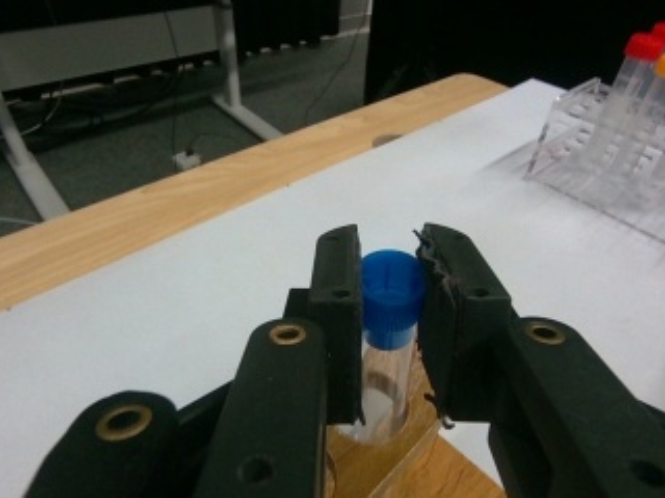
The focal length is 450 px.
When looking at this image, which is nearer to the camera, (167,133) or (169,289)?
(169,289)

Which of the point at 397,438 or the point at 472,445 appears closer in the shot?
the point at 397,438

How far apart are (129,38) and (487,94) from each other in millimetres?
1342

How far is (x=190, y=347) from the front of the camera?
244 mm

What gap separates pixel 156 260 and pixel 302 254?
9.3 centimetres

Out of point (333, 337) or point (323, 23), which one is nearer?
point (333, 337)

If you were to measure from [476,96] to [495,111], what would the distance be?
8.7 cm

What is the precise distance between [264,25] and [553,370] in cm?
247.5

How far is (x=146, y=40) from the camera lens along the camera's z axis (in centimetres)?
152.4

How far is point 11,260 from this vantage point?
31.4 centimetres

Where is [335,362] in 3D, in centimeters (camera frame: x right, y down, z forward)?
(0.1, 1.9, 7.6)

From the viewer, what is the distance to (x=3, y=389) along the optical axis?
0.221 meters

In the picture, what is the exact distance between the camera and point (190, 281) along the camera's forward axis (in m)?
0.281

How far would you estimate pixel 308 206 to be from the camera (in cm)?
34.4

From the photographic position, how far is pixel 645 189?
12.96 inches

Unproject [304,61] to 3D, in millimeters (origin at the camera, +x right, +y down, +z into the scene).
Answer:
(-142, -960, 2308)

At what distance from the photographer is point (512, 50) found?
3.775 feet

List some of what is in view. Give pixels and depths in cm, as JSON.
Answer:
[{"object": "blue cap", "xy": [395, 291], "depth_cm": 8.9}]
